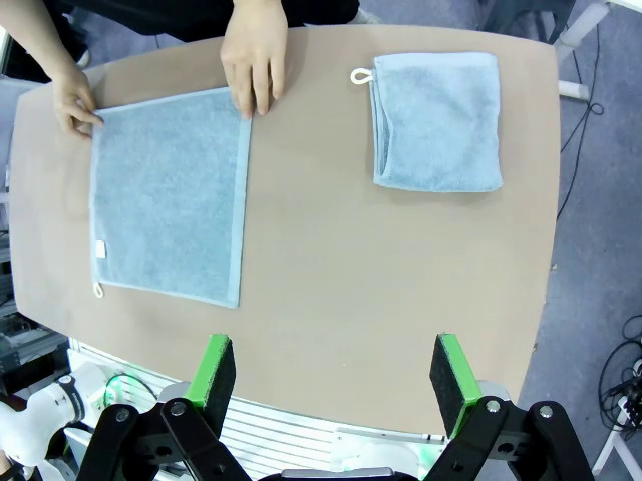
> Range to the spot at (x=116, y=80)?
566 millimetres
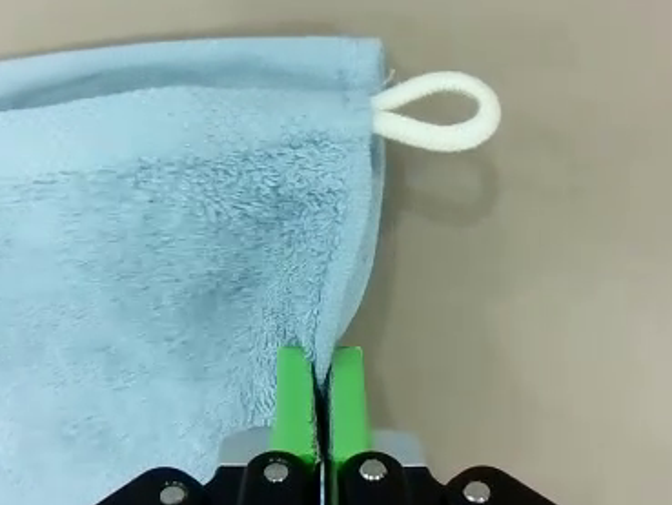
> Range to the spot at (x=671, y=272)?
192 millimetres
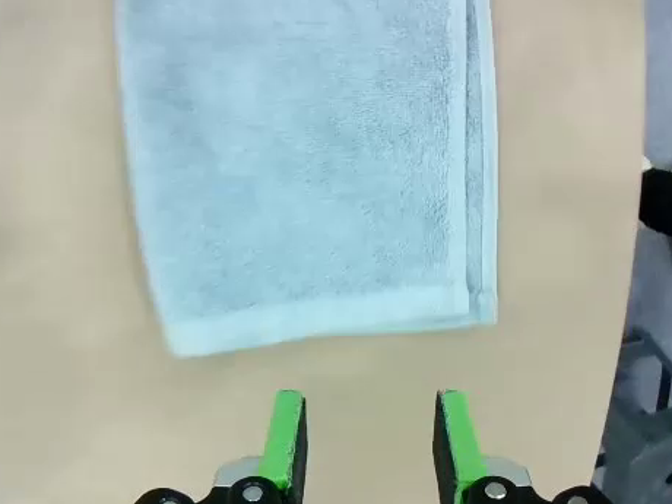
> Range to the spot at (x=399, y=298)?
268 millimetres
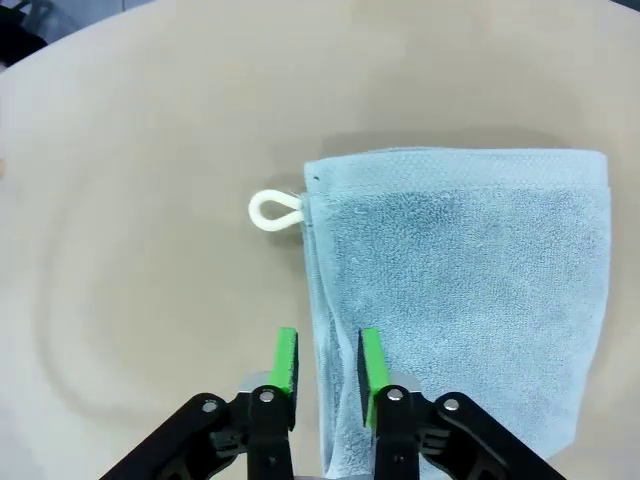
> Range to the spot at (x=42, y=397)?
266 millimetres
